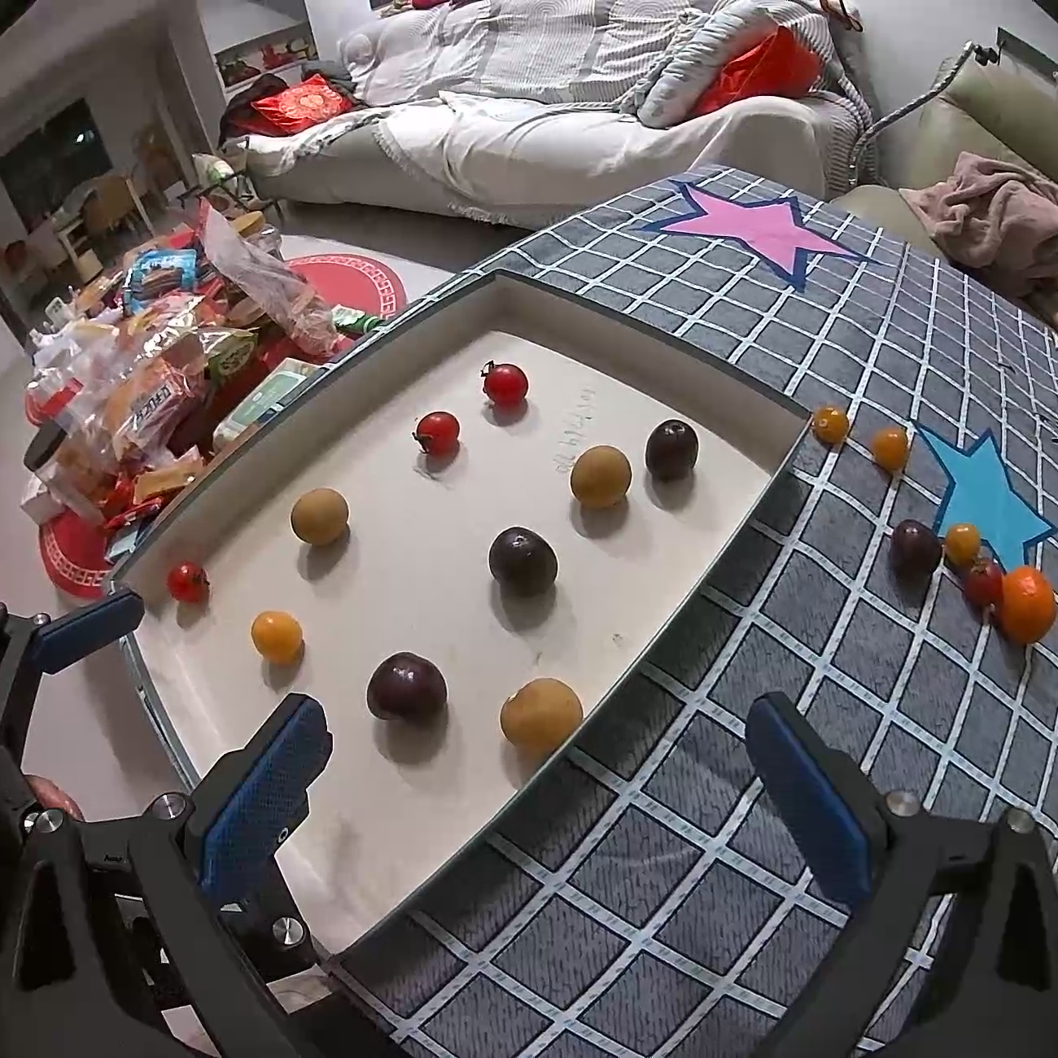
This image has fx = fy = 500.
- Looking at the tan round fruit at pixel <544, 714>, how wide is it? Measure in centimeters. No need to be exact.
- Approximately 3 cm.
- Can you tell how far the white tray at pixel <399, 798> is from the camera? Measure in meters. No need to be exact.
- Approximately 0.17 m.
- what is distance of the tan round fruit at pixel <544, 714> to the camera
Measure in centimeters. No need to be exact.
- Approximately 16 cm.
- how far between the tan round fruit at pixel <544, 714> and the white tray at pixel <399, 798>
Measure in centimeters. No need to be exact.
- Approximately 7 cm.
